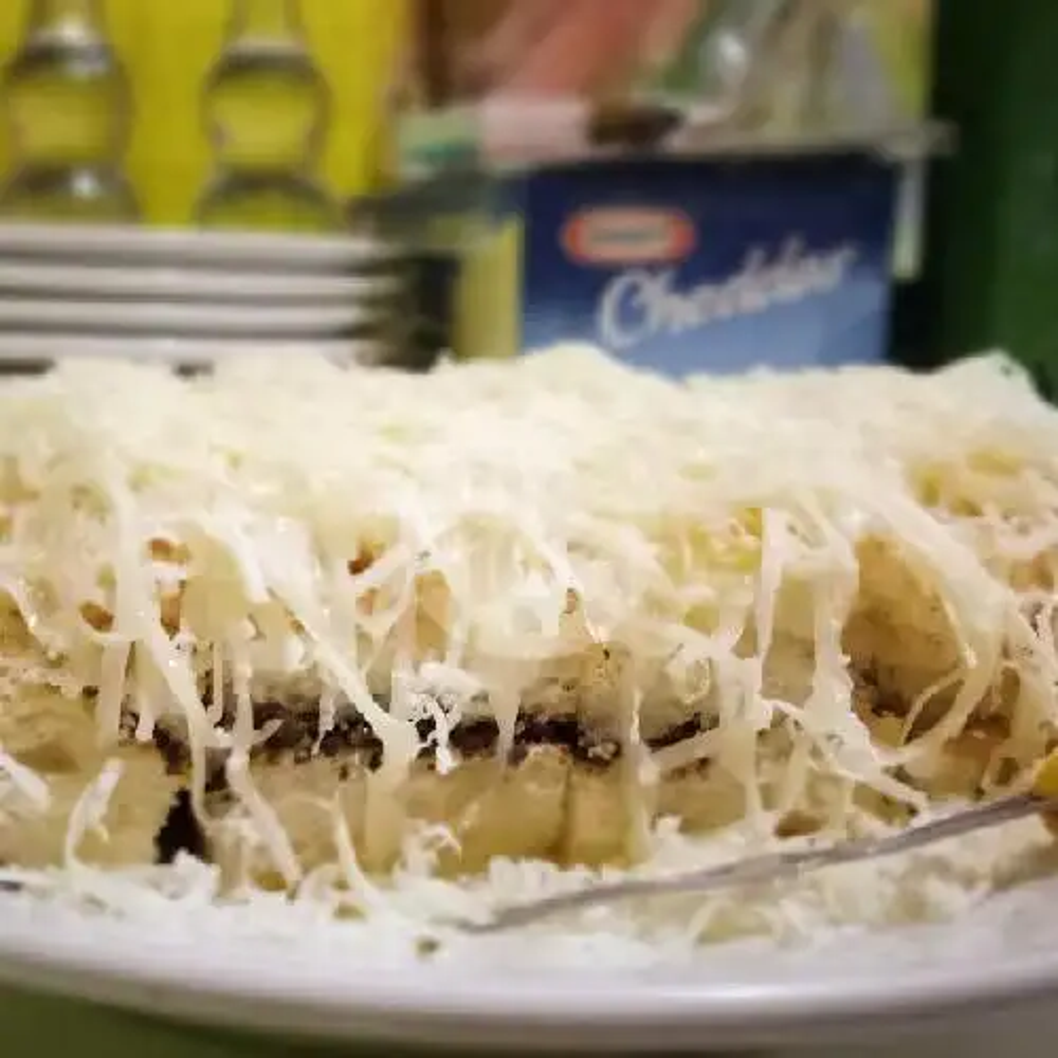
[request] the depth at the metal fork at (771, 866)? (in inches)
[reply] 13.4 inches
